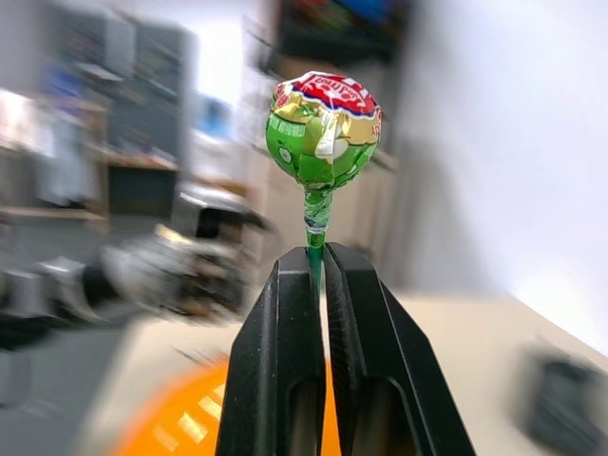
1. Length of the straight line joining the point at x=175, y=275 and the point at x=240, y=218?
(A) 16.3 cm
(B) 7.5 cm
B
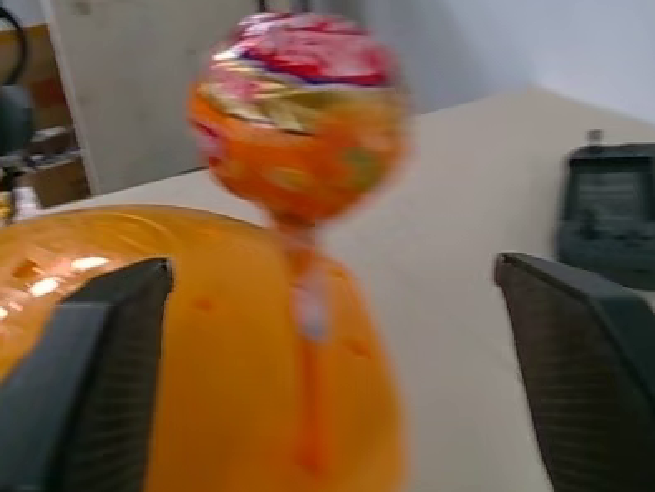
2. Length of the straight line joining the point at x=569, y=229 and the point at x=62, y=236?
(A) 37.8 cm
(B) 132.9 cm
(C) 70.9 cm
A
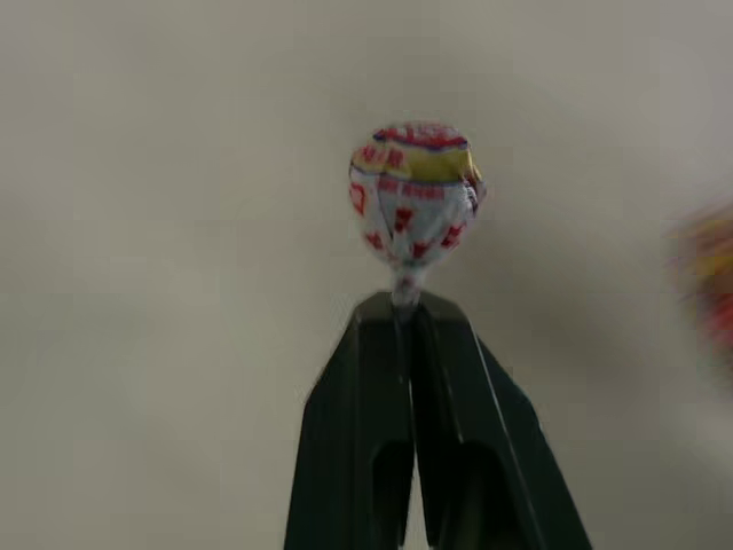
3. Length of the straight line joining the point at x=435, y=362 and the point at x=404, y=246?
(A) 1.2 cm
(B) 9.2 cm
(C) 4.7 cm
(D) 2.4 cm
D
